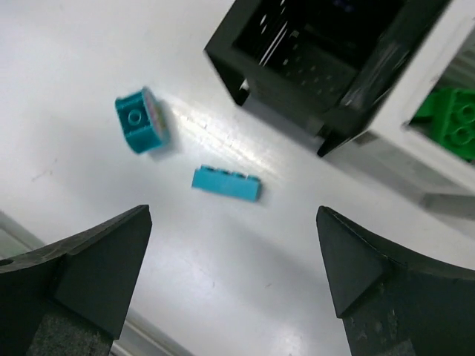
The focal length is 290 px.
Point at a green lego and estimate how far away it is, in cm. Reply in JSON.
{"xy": [452, 119], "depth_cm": 21.6}
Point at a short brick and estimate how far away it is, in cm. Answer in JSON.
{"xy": [141, 121], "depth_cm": 28.4}
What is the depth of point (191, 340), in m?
0.310
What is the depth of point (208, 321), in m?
0.308
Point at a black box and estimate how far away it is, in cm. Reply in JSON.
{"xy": [326, 63], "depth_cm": 27.8}
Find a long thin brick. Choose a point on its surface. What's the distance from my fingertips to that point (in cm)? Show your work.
Where the fingertips would meet: pixel (232, 213), depth ≈ 14.9 cm
Long thin brick: pixel (226, 183), depth ≈ 28.1 cm
Ahead = object depth - fingertip depth = 28.1 - 14.9 = 13.2 cm
Right of the fingertips ≈ -1.1 cm
Down from the fingertips ≈ -1.2 cm
Straight-line distance = √(ahead² + right² + down²) = √(13.2² + (-1.1)² + (-1.2)²) = 13.3 cm
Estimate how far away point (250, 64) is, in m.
0.180
